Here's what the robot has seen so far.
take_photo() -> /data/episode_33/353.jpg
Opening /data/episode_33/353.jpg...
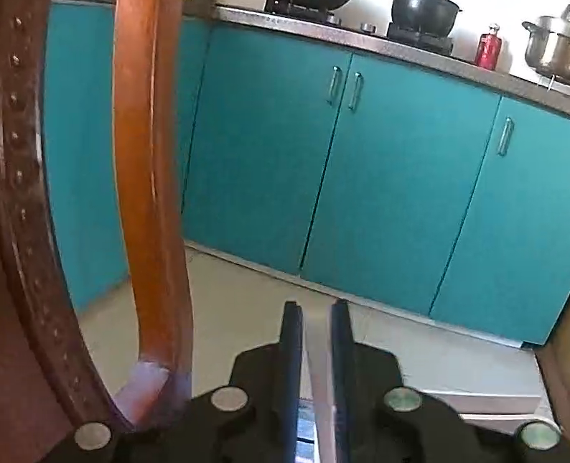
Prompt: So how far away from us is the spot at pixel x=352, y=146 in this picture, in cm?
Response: 117.4 cm.

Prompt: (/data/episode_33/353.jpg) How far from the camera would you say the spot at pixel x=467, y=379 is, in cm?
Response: 111.8 cm.

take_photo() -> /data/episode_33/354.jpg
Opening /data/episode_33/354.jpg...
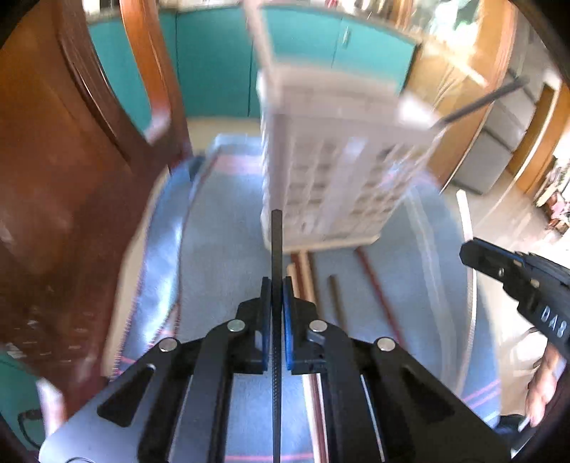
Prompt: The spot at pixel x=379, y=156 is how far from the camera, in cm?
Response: 13.5 cm.

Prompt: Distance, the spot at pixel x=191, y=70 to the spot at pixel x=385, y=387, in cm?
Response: 131.6 cm.

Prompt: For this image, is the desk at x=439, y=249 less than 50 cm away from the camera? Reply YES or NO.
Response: YES.

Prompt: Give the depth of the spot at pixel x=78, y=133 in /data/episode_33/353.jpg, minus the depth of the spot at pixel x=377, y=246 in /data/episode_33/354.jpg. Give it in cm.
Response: 56.1 cm.

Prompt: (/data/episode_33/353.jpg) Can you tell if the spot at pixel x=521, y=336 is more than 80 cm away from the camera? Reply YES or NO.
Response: YES.

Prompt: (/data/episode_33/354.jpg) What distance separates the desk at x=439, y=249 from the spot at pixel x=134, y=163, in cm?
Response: 35.7 cm.

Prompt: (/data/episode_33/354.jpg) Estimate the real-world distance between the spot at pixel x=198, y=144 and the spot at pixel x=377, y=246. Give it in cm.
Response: 105.9 cm.

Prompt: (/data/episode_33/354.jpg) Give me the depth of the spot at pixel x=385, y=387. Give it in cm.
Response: 4.6 cm.

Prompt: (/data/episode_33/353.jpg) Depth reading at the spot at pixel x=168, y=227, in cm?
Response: 26.2 cm.

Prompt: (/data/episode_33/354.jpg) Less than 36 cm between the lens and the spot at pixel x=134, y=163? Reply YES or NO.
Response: YES.

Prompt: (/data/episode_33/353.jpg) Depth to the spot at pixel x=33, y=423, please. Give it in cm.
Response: 15.7 cm.

